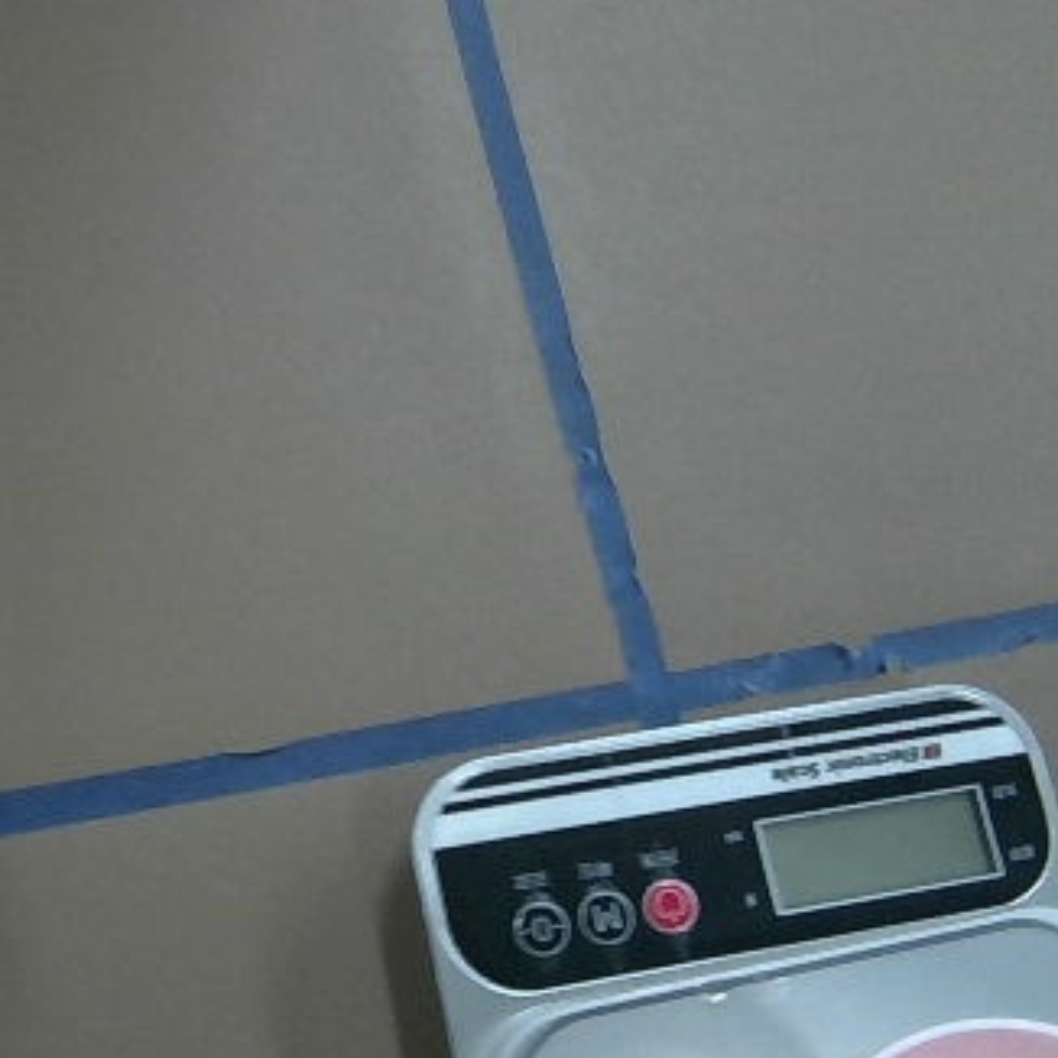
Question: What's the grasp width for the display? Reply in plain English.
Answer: Around 2.0 centimetres across.

